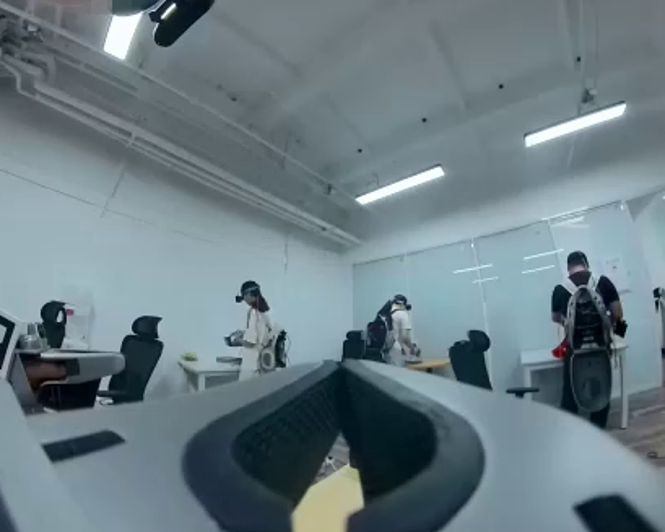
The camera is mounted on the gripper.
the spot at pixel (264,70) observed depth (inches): 83.0
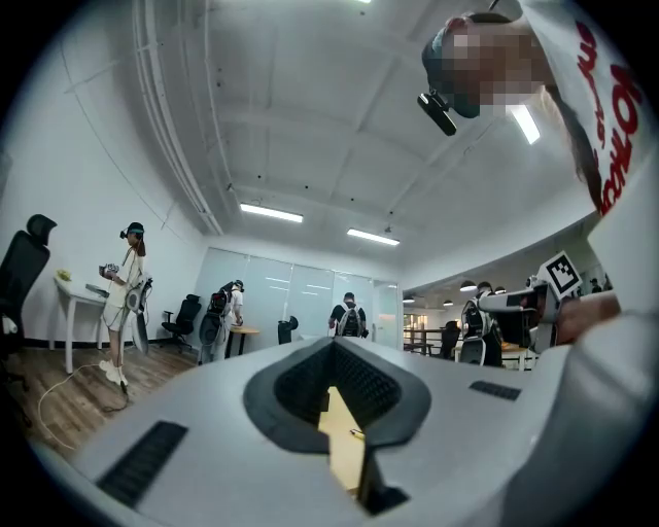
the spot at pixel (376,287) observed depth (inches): 158.6
